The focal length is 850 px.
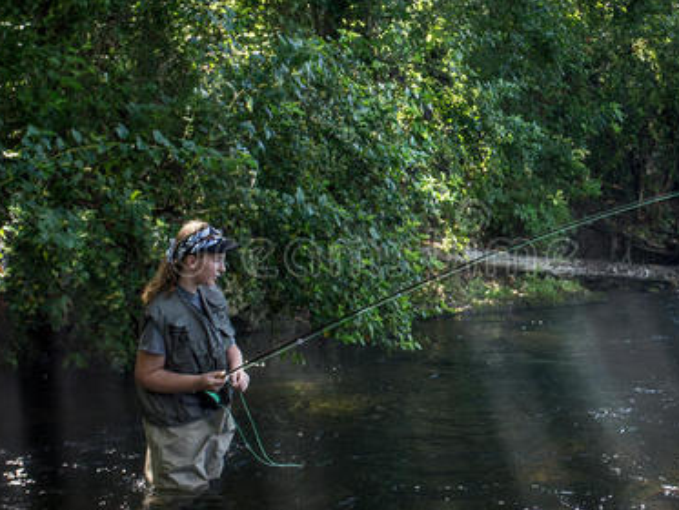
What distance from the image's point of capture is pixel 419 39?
11.8 metres

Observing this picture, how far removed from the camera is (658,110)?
59.8 ft

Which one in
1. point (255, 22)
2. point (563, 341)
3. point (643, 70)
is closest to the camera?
point (255, 22)

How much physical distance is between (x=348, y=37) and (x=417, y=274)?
99.1 inches

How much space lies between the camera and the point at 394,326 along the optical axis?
796 centimetres

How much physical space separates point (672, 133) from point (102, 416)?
49.2 ft

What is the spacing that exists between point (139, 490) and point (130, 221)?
6.63 ft

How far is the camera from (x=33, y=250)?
643cm

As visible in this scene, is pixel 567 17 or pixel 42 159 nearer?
pixel 42 159

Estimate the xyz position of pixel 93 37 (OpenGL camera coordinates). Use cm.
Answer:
(-244, 217, -857)

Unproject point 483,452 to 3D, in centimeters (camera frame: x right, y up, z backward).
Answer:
(119, -163, -701)

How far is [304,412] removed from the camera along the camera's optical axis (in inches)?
329

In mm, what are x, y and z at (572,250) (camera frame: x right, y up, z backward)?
(5242, 102, -18892)

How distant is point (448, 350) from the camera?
1140 centimetres

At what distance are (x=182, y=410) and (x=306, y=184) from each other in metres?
2.77

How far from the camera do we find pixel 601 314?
14.6 meters

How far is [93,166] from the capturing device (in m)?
6.96

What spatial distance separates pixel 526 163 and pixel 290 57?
863 cm

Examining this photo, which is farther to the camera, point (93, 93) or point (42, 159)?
point (93, 93)

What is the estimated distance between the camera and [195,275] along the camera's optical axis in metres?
5.02

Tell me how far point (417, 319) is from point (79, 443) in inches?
293

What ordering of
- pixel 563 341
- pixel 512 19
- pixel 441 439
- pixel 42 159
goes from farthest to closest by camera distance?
pixel 512 19 → pixel 563 341 → pixel 441 439 → pixel 42 159

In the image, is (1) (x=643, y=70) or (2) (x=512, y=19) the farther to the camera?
(1) (x=643, y=70)
